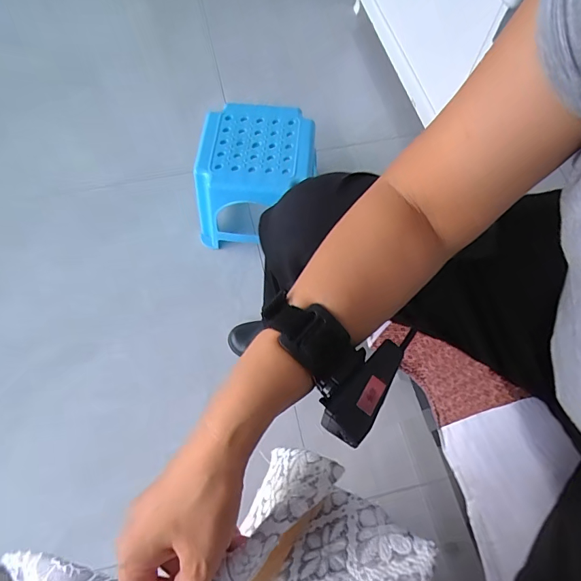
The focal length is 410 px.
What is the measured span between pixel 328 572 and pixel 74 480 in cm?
64.1

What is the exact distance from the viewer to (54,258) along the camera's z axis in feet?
2.951

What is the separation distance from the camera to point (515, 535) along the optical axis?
43.9 centimetres

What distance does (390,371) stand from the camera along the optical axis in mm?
277

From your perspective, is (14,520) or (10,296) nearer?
(14,520)

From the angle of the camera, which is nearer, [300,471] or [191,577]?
[191,577]

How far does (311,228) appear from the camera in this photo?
40.2 cm

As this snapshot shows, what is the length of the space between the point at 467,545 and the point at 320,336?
2.082ft

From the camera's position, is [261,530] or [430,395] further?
[430,395]

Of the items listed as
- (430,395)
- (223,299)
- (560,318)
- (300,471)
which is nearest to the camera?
(300,471)

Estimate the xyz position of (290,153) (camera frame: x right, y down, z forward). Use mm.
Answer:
(-1, -268, 797)

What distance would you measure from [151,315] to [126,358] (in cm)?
10.0

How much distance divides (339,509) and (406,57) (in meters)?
1.416

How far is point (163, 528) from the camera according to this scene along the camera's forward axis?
21.9cm

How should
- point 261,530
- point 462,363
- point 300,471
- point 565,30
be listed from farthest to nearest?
point 462,363
point 300,471
point 261,530
point 565,30

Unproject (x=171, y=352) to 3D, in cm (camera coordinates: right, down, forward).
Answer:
(-24.3, 12.6, 82.7)

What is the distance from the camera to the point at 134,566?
22.2cm

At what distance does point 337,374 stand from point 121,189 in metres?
0.883

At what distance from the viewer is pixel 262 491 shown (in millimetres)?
351

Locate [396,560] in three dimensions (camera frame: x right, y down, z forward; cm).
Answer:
(7.0, 17.7, 26.7)

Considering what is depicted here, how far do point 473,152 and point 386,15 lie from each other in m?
1.217

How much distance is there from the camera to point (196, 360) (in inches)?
32.57

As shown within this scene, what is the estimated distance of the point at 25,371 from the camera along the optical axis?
30.90 inches
